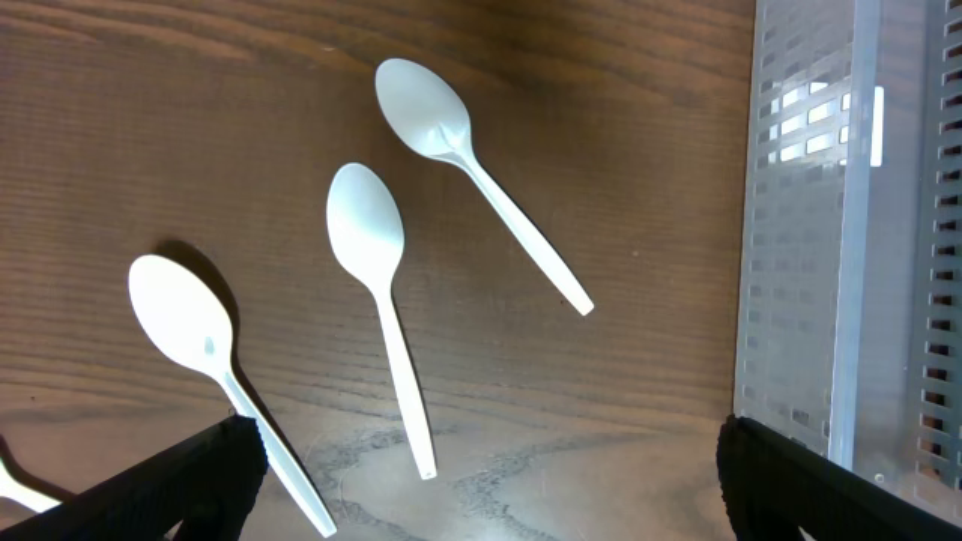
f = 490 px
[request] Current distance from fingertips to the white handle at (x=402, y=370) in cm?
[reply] 16.6 cm.
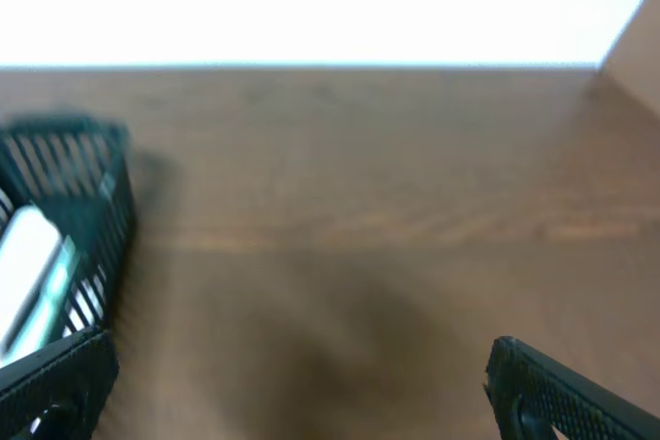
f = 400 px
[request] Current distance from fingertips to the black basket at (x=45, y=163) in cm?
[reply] 34.2 cm.
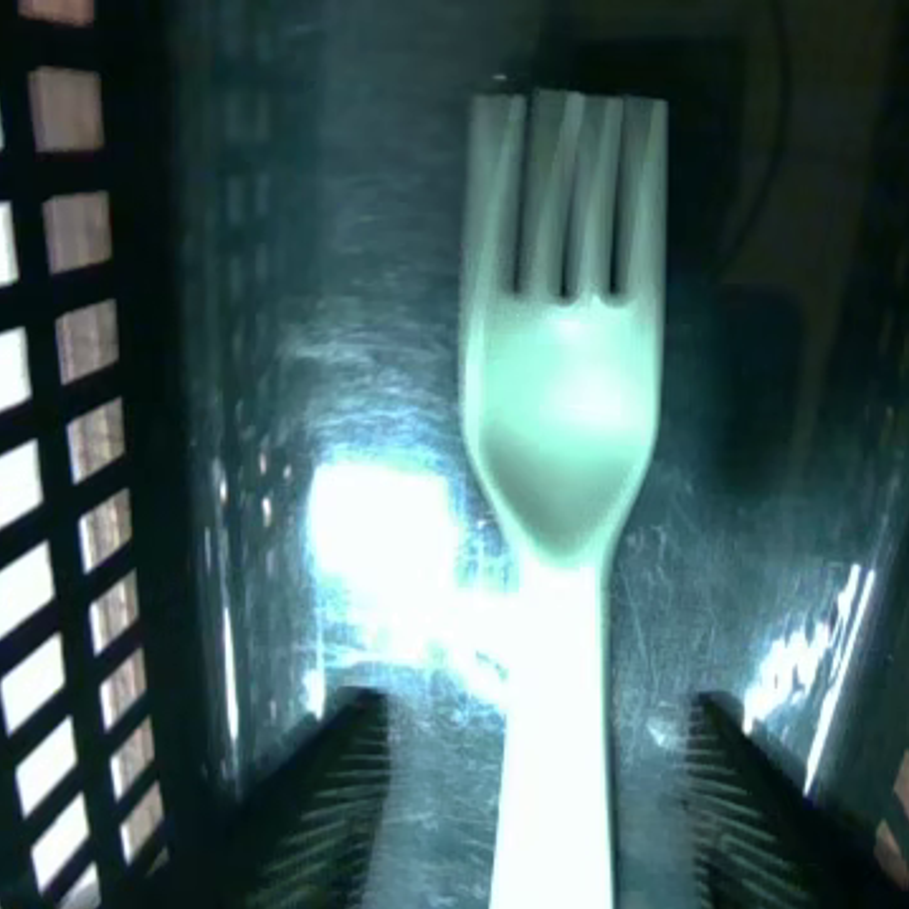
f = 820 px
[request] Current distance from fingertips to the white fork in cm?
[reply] 4.8 cm.
